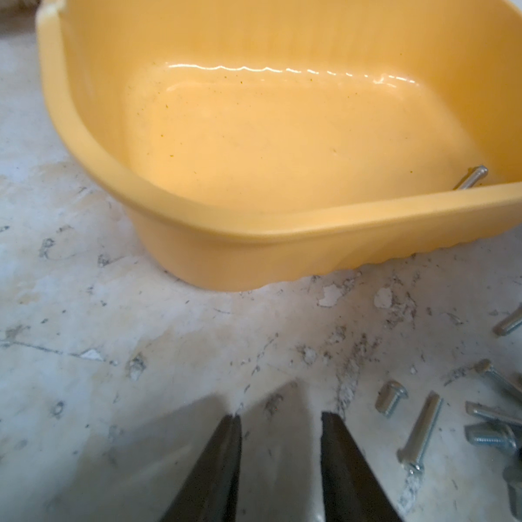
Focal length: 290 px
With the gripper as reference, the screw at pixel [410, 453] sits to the right.
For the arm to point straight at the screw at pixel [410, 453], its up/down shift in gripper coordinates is 29 mm down.
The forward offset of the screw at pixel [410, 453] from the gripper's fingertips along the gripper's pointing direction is 9 mm.
